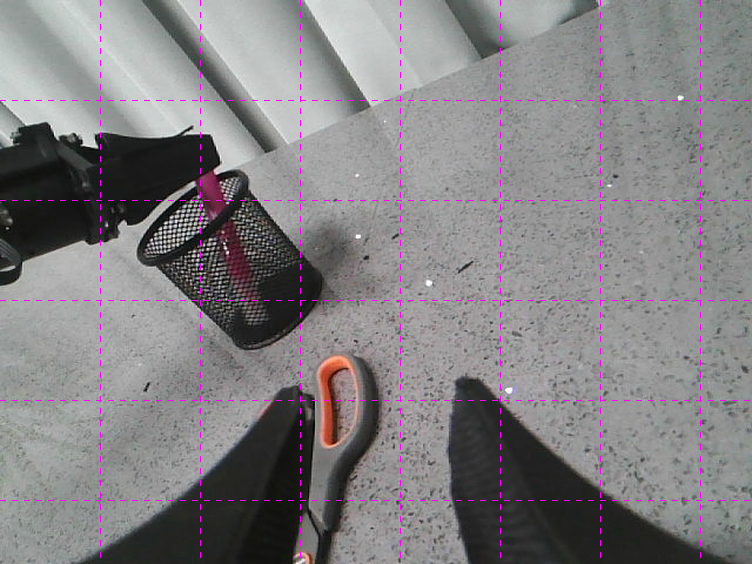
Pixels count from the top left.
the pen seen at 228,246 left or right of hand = Left
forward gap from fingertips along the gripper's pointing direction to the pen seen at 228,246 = 25.9 centimetres
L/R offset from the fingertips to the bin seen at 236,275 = Left: 9.3 centimetres
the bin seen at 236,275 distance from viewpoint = 38.7 centimetres
